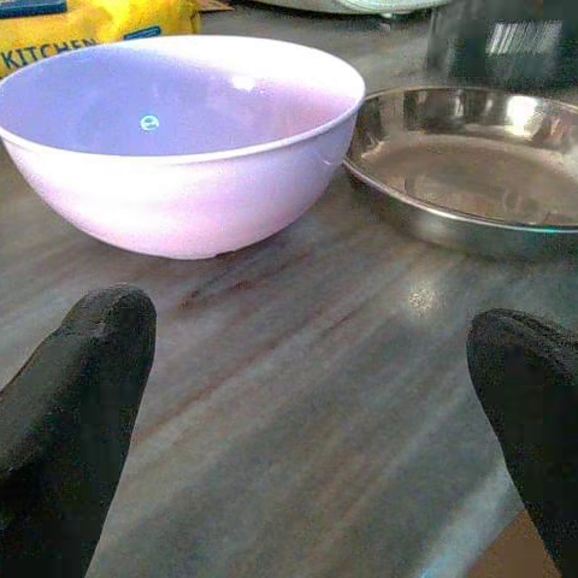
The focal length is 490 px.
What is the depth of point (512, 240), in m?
0.195
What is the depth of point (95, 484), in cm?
7.1
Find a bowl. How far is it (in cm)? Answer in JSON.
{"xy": [183, 114], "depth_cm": 24.0}
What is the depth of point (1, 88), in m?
0.178
